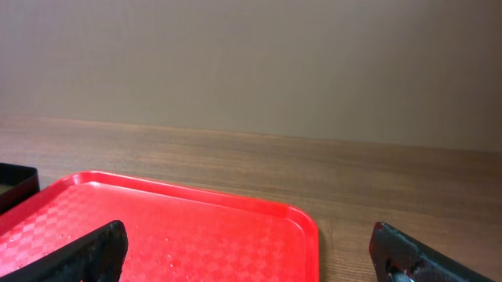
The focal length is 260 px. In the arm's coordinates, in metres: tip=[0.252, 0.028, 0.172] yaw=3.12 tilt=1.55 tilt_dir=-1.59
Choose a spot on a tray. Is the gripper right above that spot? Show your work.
Tray: at (208, 235)
Going straight down, the gripper lands: below the image
Gap right in the image: about -0.049 m
Gap up in the image: about 0.174 m
Image right, in the arm's axes = (cos(yaw), sin(yaw)) = (cos(3.12), sin(3.12)) = (-1.000, 0.022)
Image up, in the arm's axes = (-sin(yaw), cos(yaw)) = (-0.022, -1.000)
Move = gap right * image right + gap up * image up = -0.049 * (-1.000, 0.022) + 0.174 * (-0.022, -1.000) = (0.045, -0.175) m
Goal = tip + move = (0.252, 0.028) + (0.045, -0.175) = (0.297, -0.147) m
Length of the move = sqrt(0.045^2 + (-0.175)^2) = 0.181 m
Lined up (within 0.02 m)? 0.181 >= 0.02, so no
